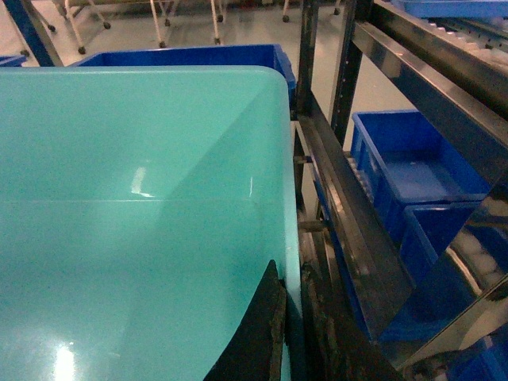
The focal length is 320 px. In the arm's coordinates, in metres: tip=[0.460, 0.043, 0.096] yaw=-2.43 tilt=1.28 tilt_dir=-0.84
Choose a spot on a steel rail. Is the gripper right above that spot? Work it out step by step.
Steel rail: at (357, 214)
Going straight down, the gripper lands at: (289, 266)
Offset right in the picture ≈ 0.115 m
Offset up in the picture ≈ 0.252 m
Picture right, in the arm's axes = (cos(yaw), sin(yaw)) = (cos(-2.43), sin(-2.43)) = (-0.757, -0.653)
Picture up, in the arm's axes = (-sin(yaw), cos(yaw)) = (0.653, -0.757)
Move = offset right × picture right + offset up × picture up = 0.115 × (-0.757, -0.653) + 0.252 × (0.653, -0.757) = (0.078, -0.266) m
Target = tip + move = (0.460, 0.043) + (0.078, -0.266) = (0.538, -0.223) m
Distance to move = √(0.078² + (-0.266)²) = 0.277 m
Lined up (within 0.02 m)? 0.277 ≥ 0.02, so no
